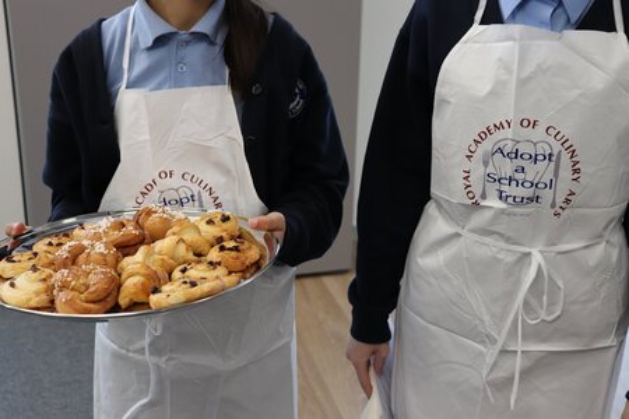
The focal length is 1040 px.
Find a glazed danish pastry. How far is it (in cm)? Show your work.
Position in the image: (185, 292)
Edges: (148, 300), (224, 282)
Apparent span = √((224 − 148)² + (300 − 282)²) = 78 px
Real span ≈ 10.2 cm
Depth = focal length × real span / apparent span = 1040 × 10.2 / 78 = 136.0 cm
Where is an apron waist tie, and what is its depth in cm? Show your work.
Position in the image: (524, 296)
Edges: (492, 401), (544, 247)
Apparent span = √((544 − 492)² + (401 − 247)²) = 163 px
Real span ≈ 21.9 cm
Depth = focal length × real span / apparent span = 1040 × 21.9 / 163 = 139.7 cm
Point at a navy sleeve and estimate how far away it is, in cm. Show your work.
Position in the image: (312, 171)
Edges: (306, 260), (309, 48)
Apparent span = √((309 − 306)² + (260 − 48)²) = 212 px
Real span ≈ 33.9 cm
Depth = focal length × real span / apparent span = 1040 × 33.9 / 212 = 166.3 cm
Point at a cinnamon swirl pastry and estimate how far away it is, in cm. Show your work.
Position in the image: (87, 254)
Edges: (55, 256), (119, 253)
Apparent span = √((119 − 55)² + (256 − 253)²) = 64 px
Real span ≈ 9.1 cm
Depth = focal length × real span / apparent span = 1040 × 9.1 / 64 = 147.9 cm
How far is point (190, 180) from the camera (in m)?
1.60
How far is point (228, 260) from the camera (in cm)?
145.1
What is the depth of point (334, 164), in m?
1.69
